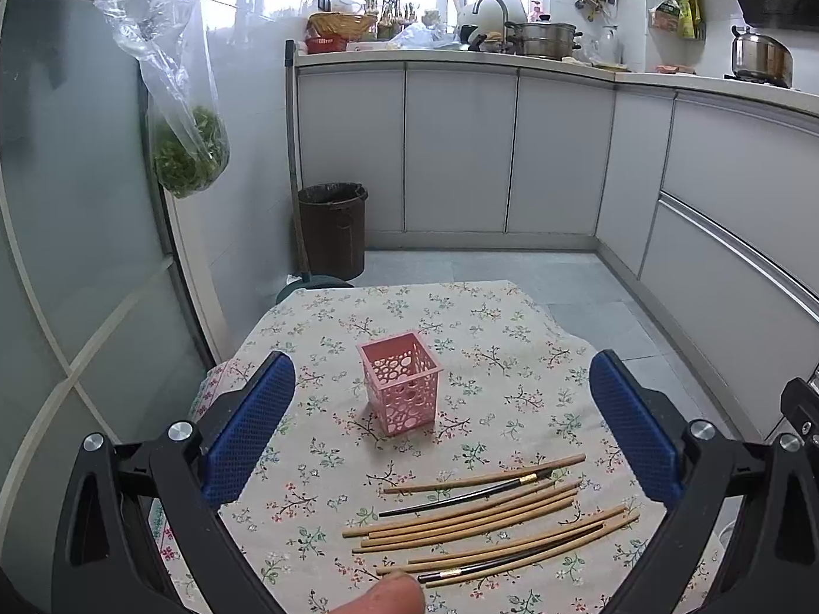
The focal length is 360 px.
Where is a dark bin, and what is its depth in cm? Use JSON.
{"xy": [332, 208], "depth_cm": 108.6}
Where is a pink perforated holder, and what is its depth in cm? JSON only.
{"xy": [403, 380], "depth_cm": 36.6}
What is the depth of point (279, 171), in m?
1.078
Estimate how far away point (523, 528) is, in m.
0.291
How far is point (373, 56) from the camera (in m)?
1.104
